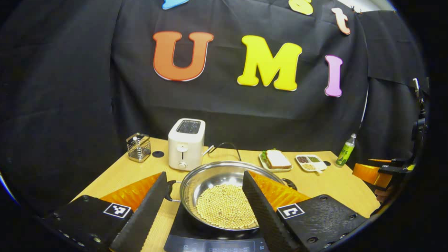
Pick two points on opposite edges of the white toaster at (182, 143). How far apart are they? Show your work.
True size ≈ 11.6 cm
Edge pixels: (168, 142), (203, 146)
Apparent size = √((203 - 168)² + (146 - 142)²) = 35 px
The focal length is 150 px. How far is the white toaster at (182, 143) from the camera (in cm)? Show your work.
Depth = focal length · true size / apparent size = 150 · 11.6 / 35 = 49.7 cm
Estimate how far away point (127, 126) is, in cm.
76.1
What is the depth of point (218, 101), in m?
0.743
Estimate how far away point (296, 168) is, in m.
0.548
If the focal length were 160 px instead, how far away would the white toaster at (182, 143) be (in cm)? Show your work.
Depth = focal length · true size / apparent size = 160 · 11.6 / 35 = 53.0 cm
